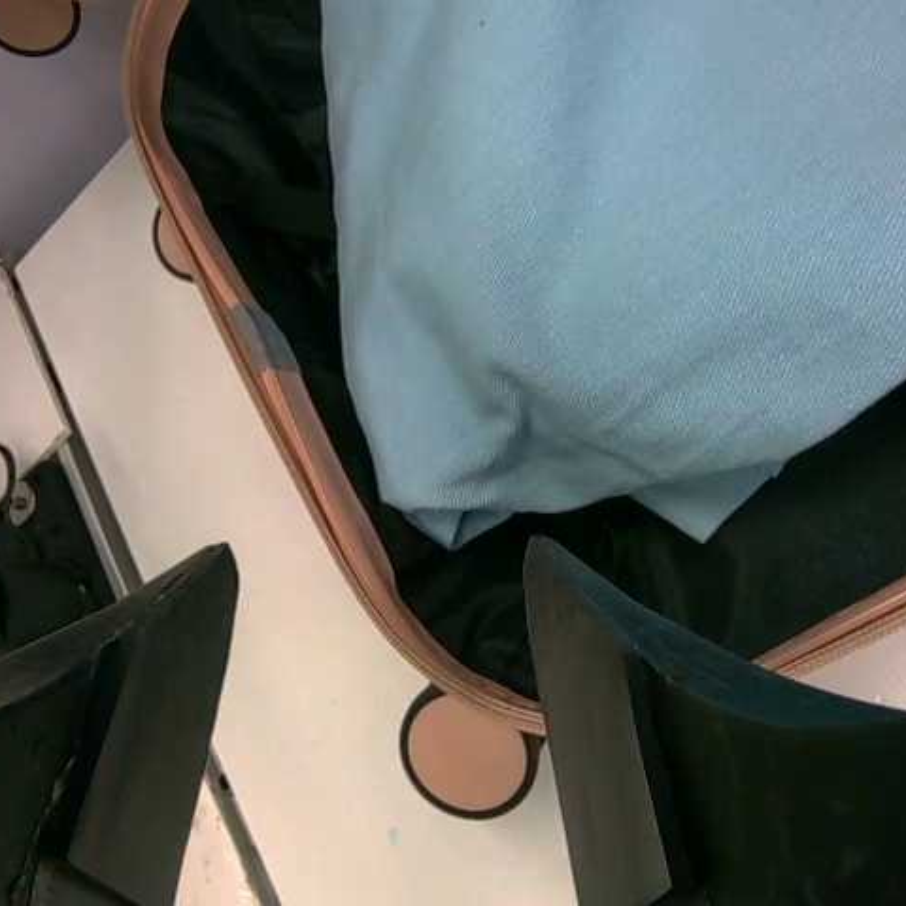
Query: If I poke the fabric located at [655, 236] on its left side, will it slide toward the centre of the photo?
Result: no
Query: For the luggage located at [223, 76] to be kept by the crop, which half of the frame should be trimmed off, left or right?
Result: right
